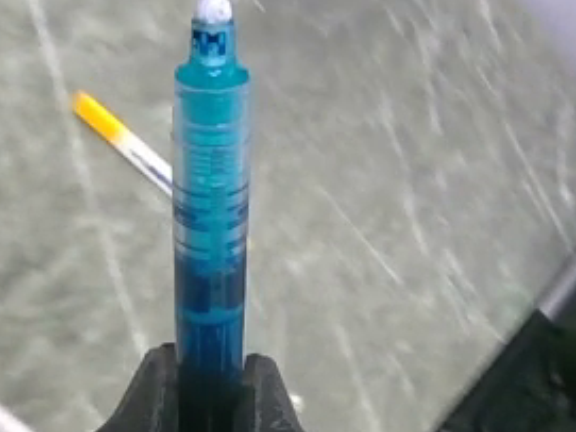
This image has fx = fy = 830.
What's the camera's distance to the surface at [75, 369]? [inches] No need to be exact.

Around 16 inches.

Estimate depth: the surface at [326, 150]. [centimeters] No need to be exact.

Around 54 centimeters.

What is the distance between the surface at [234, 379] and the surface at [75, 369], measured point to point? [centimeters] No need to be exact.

Around 30 centimeters.

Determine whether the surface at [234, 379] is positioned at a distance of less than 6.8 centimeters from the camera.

No.

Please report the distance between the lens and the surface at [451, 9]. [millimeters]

Around 672 millimeters.

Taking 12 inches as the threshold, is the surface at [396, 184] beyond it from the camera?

Yes.

